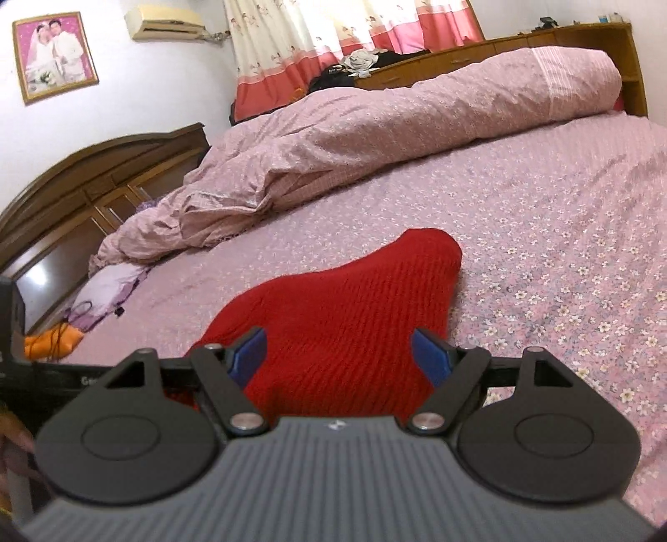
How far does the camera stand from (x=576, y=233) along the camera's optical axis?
10.68 inches

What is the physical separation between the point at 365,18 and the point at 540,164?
2.584m

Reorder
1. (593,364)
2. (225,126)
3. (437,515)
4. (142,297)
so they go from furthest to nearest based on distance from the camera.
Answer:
(225,126) → (142,297) → (593,364) → (437,515)

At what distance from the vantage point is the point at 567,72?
516mm

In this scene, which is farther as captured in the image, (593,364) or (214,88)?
(214,88)

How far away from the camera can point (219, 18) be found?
2233 mm

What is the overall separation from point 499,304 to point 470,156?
0.448 meters

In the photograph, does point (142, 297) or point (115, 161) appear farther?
point (115, 161)

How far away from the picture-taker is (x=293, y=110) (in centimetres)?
131.9

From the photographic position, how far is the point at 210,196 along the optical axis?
813 millimetres

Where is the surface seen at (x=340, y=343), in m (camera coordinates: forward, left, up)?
(0.195, -0.001, -0.055)

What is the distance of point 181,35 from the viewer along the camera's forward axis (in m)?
1.903

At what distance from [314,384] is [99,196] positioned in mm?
1699

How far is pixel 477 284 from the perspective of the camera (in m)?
0.293

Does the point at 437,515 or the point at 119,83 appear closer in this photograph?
the point at 437,515

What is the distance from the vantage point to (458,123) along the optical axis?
0.618 metres

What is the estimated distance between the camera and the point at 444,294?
230 mm

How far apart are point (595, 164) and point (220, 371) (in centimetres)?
56.7

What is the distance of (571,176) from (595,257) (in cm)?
21.1

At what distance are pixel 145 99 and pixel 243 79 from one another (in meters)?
1.026

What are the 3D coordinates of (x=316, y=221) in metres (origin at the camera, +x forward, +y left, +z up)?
(0.638, 0.046, 0.075)

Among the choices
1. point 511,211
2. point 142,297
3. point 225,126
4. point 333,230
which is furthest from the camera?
point 225,126

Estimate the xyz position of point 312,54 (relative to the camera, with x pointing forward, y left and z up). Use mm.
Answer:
(2351, 234, 1824)
